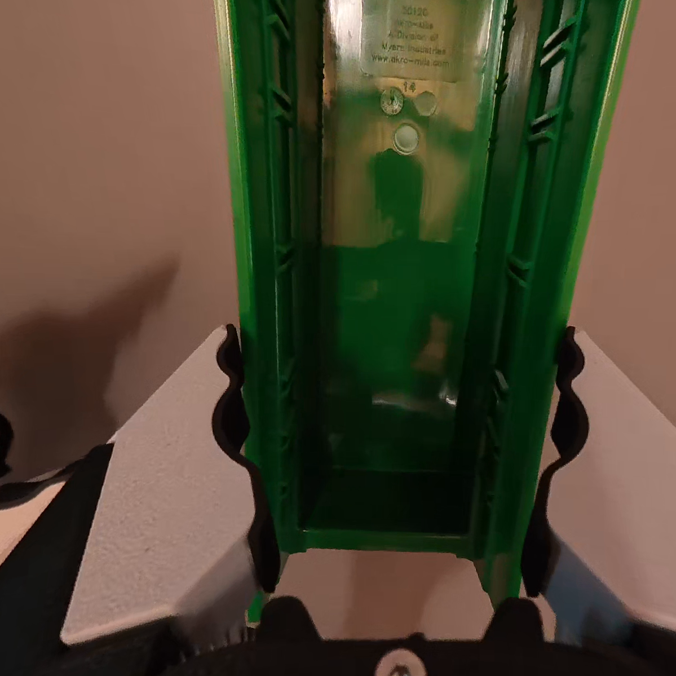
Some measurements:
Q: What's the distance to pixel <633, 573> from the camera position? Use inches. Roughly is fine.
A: 2 inches.
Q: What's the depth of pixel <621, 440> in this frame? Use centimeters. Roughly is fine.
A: 8 centimeters.
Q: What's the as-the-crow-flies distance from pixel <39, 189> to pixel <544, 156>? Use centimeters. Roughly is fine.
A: 25 centimeters.
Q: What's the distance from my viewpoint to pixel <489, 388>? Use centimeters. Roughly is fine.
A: 17 centimeters.
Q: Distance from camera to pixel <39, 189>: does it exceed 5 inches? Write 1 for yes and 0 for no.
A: 1
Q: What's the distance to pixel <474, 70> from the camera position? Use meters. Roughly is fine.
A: 0.17 meters.
